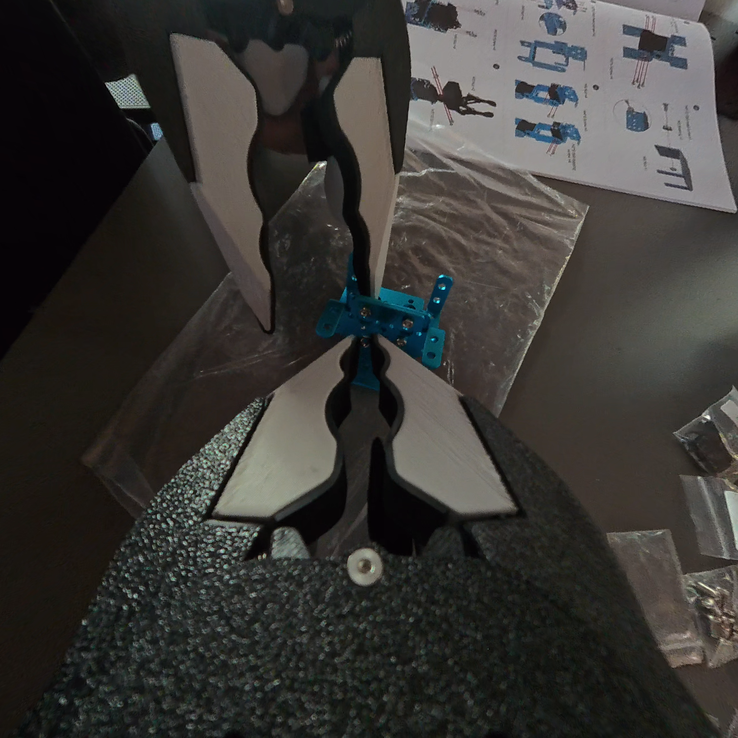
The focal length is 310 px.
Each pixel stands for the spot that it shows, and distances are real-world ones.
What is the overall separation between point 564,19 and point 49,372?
46.1 cm

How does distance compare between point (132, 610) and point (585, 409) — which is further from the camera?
point (585, 409)

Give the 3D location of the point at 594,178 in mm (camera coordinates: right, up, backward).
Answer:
(167, 141, -230)

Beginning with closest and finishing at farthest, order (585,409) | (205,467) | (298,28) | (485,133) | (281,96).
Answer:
(205,467) → (298,28) → (281,96) → (585,409) → (485,133)

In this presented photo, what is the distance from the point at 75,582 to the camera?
135 millimetres

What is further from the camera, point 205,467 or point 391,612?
point 205,467

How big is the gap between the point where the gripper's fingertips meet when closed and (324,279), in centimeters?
5.8

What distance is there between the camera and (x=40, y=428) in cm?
14.9

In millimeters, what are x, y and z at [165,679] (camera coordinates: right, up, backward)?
(-26, -40, -40)

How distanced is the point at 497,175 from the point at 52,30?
0.269 metres

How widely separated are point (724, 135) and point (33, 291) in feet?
1.670

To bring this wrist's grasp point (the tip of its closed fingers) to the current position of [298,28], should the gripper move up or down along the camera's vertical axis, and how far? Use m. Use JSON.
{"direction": "up", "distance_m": 0.110}

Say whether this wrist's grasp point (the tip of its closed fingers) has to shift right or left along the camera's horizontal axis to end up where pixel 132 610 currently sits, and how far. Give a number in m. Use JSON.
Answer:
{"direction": "left", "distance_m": 0.037}

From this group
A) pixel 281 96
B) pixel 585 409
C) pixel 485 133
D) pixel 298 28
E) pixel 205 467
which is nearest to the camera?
pixel 205 467

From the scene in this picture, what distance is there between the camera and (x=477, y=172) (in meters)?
0.220

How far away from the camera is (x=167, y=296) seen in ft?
0.569

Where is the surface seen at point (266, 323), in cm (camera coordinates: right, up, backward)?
(-4.8, 2.1, -14.5)

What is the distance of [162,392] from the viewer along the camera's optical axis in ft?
0.523

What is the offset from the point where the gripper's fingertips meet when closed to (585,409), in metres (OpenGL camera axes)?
(0.129, -0.039, -0.030)

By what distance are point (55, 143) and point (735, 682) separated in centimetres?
44.5

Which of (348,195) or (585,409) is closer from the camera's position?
(348,195)

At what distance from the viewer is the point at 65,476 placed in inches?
5.70

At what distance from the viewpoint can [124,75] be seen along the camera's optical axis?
237 millimetres

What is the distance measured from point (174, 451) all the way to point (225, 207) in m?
0.116

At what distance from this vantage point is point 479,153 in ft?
0.738

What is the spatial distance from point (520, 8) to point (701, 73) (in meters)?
0.167

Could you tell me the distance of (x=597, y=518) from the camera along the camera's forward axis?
0.166 m
